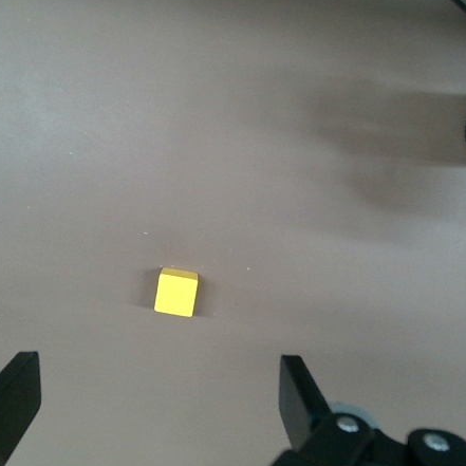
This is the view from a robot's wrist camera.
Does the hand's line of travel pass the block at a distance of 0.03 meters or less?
no
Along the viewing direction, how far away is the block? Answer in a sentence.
The block appears at a camera distance of 0.522 meters.
